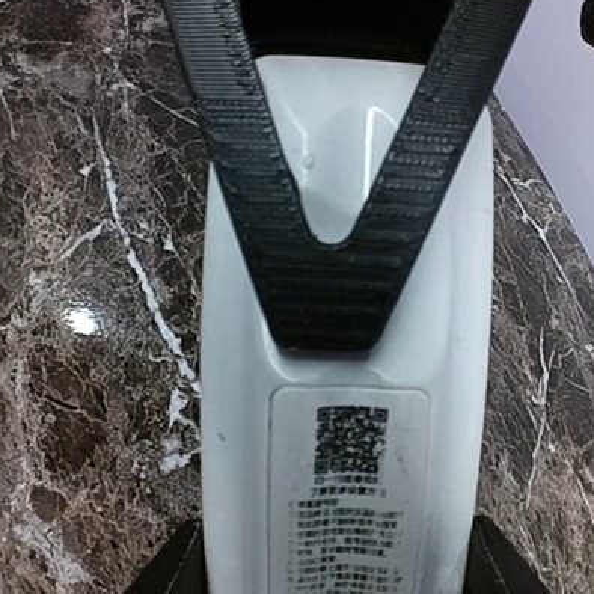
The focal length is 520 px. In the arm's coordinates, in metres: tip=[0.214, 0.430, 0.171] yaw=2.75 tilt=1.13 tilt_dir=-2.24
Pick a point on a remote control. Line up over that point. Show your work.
Remote control: pixel (345, 522)
Where the gripper would land: (335, 544)
Offset right in the image: about -0.010 m
Offset up in the image: about 0.001 m
Image right, in the arm's axes = (cos(yaw), sin(yaw)) = (cos(2.75), sin(2.75)) = (-0.924, 0.382)
Image up, in the arm's axes = (-sin(yaw), cos(yaw)) = (-0.382, -0.924)
Move = offset right * image right + offset up * image up = -0.010 * (-0.924, 0.382) + 0.001 * (-0.382, -0.924) = (0.009, -0.005) m
Target = tip + move = (0.214, 0.430) + (0.009, -0.005) = (0.223, 0.425) m
Distance to move = sqrt(0.009^2 + (-0.005)^2) = 0.010 m
Lined up to begin with (within 0.02 m)? 0.010 < 0.02, so yes
